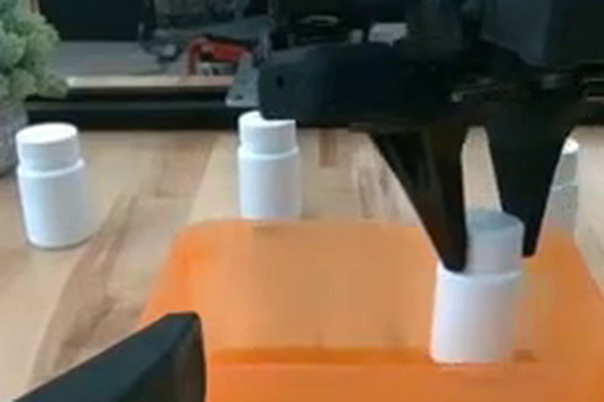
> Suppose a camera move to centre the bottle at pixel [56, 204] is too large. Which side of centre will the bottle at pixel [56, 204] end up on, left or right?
right
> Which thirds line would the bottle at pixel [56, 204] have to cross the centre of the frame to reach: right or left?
right
